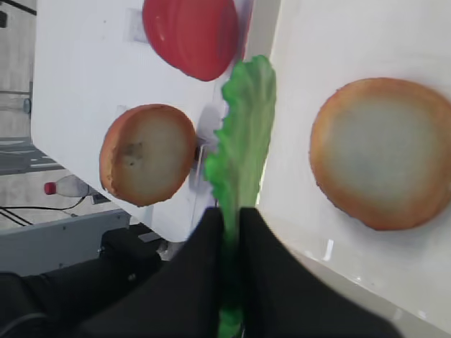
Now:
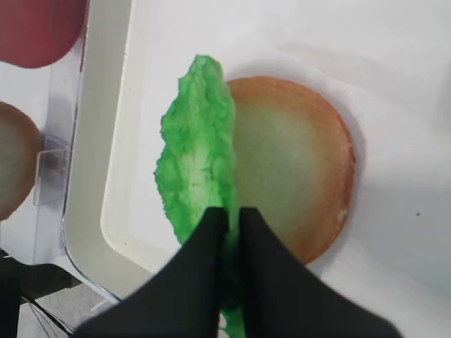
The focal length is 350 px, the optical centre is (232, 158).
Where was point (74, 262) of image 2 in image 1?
hidden
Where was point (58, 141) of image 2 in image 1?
[207, 140]
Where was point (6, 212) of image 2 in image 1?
[170, 193]
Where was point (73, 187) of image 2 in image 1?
hidden
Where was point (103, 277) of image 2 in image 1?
hidden
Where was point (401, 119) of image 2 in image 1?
out of view
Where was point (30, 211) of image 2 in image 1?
[179, 196]
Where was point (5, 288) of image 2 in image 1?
[150, 262]
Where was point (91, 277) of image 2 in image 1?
hidden
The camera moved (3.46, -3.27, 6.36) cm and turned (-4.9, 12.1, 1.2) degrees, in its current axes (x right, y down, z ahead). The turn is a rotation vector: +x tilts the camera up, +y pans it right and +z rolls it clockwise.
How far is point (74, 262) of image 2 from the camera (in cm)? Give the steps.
In image 1: hidden, so can't triangulate
Depth ≈ 24.0 cm
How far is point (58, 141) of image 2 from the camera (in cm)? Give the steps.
In image 1: (207, 140)
Lens distortion: small
Corrected for the turn = (207, 140) rotated by (4.9, -12.1, -1.2) degrees = (129, 110)
Shift in x = 129 − 58 = 71 px
Pixels from centre = 129 − 232 = -103 px
Depth = (focal length × move right − pixels from centre × move ahead) ÷ shift = (350 × 3.46 − (-103) × 6.36) ÷ 71 = (1211 − (-655.08)) ÷ 71 = 1866.08 ÷ 71 = 26.3 cm
